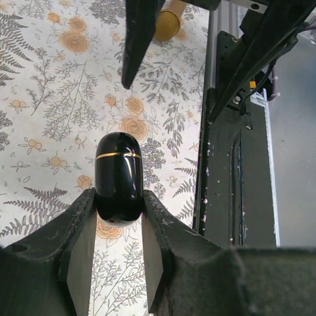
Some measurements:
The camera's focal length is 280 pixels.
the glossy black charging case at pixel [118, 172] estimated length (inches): 1.7
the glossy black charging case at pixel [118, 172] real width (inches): 0.8
